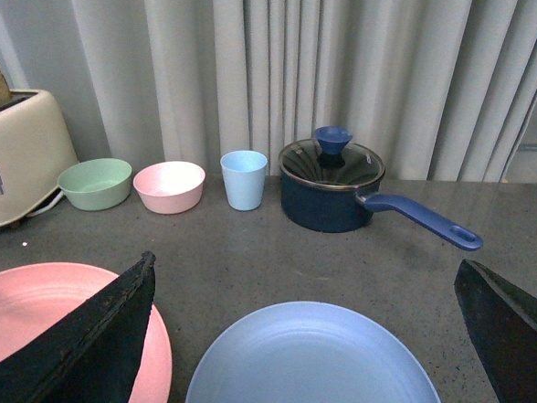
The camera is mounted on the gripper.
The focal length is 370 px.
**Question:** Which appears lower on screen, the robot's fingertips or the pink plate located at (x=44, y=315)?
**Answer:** The pink plate located at (x=44, y=315) is lower in the 2D image.

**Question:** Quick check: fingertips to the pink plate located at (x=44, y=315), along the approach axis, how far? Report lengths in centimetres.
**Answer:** Around 19.6 centimetres to go.

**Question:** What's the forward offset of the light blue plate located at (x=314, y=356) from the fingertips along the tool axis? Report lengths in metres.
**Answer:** Roughly 0.158 metres ahead of the tips.

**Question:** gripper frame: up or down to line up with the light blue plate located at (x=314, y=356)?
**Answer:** To aim directly at the light blue plate located at (x=314, y=356), the end effector must shift, in its own frame, down.

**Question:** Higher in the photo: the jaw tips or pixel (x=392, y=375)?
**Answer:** The jaw tips are higher in the photo.

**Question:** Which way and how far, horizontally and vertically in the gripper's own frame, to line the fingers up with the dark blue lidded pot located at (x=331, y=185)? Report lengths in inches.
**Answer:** You'd move 2.9 inches to the right and 7.2 inches down.

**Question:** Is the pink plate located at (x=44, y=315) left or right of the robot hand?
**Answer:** Left for the pink plate located at (x=44, y=315).

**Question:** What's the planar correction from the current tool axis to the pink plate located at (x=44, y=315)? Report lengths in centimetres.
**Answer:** Aligning the claw with the pink plate located at (x=44, y=315) in the gripper frame takes 26.0 centimetres to the left and 25.0 centimetres down.

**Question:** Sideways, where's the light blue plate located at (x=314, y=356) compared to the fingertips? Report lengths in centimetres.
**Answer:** From here, 3.5 centimetres to the right.

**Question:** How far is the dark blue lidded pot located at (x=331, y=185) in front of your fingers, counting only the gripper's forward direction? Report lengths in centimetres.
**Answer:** Estimated 37.0 centimetres.

